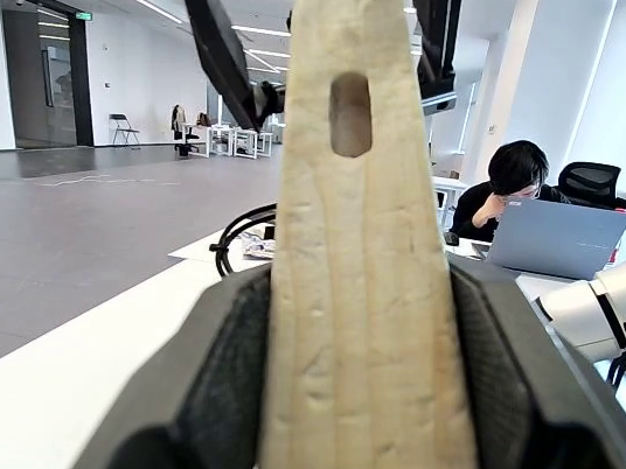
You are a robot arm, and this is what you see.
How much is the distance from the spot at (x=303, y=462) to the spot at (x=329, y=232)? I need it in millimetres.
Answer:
47 mm
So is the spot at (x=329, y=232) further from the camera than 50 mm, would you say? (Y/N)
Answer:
Y
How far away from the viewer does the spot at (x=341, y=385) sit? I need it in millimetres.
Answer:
68 mm
